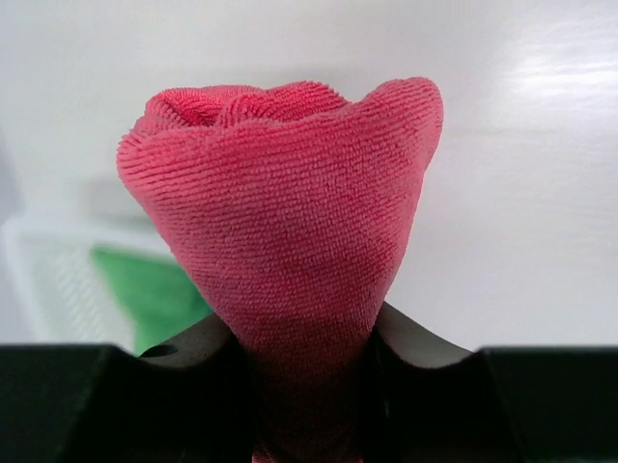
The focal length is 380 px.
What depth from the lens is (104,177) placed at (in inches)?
13.93

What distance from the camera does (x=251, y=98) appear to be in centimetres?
7.9

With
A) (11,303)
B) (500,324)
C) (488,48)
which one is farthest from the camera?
(11,303)

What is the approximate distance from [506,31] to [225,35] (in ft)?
0.584

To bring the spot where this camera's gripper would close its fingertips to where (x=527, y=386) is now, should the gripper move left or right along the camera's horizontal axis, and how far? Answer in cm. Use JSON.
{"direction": "right", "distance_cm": 2.1}

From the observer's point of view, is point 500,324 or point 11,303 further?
point 11,303

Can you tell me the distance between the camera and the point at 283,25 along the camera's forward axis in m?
0.244

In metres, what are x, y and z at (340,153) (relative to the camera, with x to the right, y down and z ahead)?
(0.005, -0.015, 0.068)

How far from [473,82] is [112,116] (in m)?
0.287

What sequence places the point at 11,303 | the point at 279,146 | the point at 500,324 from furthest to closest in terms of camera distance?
the point at 11,303
the point at 500,324
the point at 279,146

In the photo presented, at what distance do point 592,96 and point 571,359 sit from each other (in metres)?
0.228

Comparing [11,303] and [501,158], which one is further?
[11,303]

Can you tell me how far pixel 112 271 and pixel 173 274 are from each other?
0.059 m

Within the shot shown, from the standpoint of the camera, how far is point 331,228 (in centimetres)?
7.1

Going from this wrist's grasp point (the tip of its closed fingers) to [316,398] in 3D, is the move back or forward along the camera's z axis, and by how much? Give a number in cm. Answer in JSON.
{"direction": "back", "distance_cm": 5.9}

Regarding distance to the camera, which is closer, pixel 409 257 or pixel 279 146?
pixel 279 146

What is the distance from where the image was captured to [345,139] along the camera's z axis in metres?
0.068

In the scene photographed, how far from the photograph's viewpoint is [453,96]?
22.6cm

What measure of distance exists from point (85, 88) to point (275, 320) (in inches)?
13.32

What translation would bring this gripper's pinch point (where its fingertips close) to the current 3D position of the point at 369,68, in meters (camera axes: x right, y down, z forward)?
(0.038, -0.122, 0.087)

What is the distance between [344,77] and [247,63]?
0.232 ft

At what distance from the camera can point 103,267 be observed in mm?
316

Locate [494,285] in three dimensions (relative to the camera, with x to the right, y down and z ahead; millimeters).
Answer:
(128, 36, 264)

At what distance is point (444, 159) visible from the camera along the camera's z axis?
24.3 centimetres

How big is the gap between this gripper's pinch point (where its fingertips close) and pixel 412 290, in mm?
161

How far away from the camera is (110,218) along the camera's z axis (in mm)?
370

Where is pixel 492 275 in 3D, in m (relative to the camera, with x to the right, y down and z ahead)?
(0.126, 0.028, 0.261)
